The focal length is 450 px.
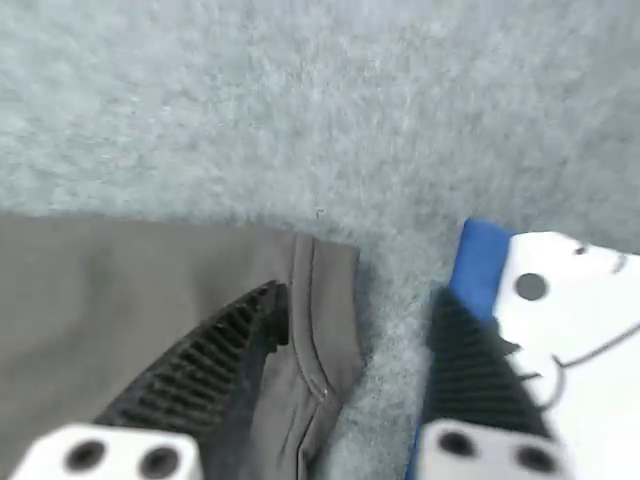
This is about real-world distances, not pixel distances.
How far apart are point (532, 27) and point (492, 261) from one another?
0.10 m

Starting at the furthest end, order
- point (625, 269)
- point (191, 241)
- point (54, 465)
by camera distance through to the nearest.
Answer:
point (191, 241) > point (625, 269) > point (54, 465)

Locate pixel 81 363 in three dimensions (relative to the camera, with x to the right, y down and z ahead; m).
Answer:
(-0.099, 0.054, 0.194)

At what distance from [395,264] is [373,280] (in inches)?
0.46

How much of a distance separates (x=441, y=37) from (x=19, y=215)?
0.19 metres

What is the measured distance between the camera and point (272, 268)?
0.18 m

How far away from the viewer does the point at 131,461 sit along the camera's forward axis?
0.07 meters

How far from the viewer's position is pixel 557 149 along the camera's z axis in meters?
0.19

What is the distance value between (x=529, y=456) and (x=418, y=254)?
12.5 centimetres

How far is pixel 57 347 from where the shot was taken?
19.2 centimetres

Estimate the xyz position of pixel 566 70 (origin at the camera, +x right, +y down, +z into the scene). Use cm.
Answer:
(10.5, -6.9, 19.1)

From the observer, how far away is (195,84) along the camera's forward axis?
0.19m

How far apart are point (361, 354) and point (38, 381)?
137mm

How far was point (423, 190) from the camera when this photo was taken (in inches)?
7.65

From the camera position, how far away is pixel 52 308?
189 mm

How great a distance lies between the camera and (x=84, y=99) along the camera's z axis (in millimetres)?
189

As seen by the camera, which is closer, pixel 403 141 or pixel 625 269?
pixel 625 269

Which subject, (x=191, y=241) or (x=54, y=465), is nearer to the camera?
(x=54, y=465)

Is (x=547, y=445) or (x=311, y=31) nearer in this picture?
(x=547, y=445)

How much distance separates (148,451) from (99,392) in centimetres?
14.3

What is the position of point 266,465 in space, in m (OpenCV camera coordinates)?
(-0.020, 0.098, 0.194)

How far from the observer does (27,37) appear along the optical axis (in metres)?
0.19

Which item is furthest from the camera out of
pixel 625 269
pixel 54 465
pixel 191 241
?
pixel 191 241
